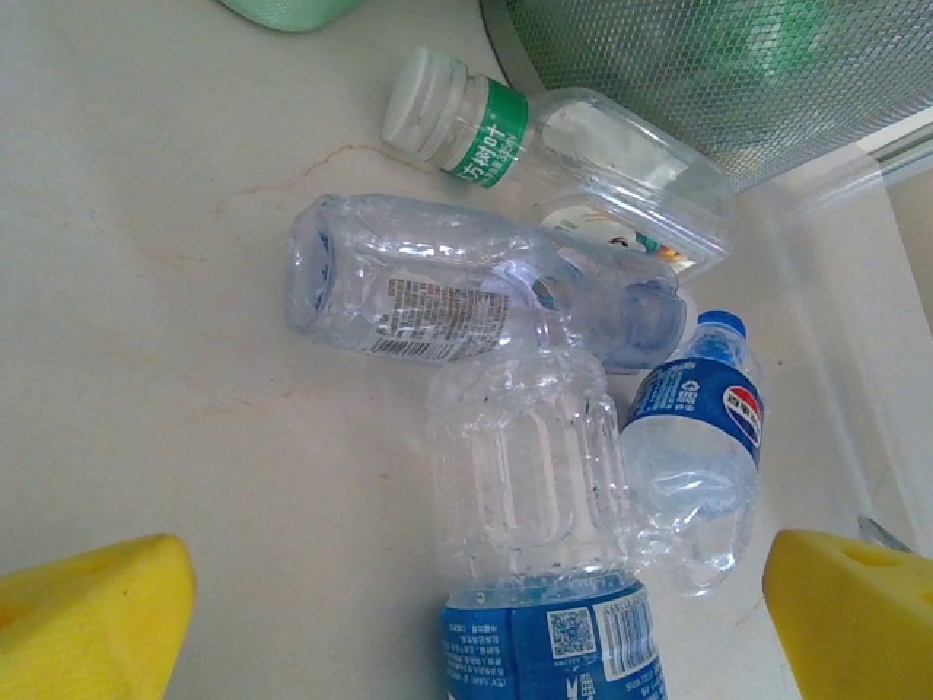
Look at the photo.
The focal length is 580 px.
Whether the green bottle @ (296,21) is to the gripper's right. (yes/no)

No.

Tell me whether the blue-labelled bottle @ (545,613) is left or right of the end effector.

right

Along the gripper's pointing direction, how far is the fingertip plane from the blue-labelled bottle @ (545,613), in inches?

1.5

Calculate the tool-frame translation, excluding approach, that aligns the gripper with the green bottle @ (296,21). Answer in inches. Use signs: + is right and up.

-2.7, 3.6

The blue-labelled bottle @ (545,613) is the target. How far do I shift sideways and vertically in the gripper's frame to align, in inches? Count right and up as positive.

0.8, -2.3

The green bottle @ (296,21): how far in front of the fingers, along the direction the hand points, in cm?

18.1

